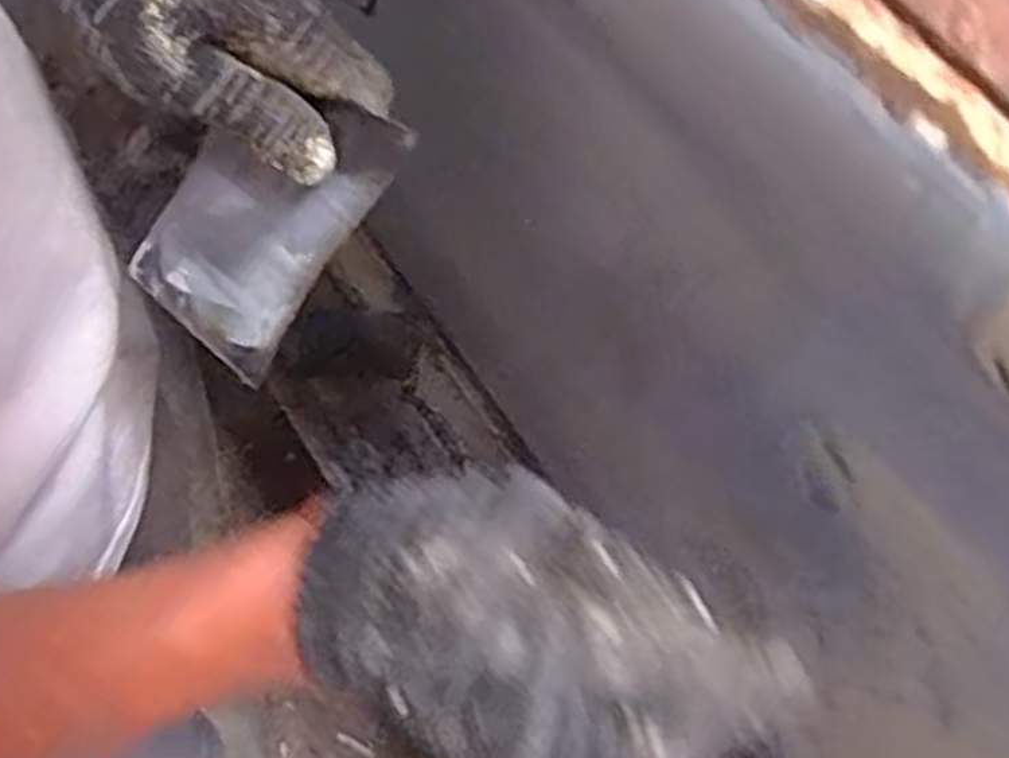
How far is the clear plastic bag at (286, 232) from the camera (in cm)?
38.8
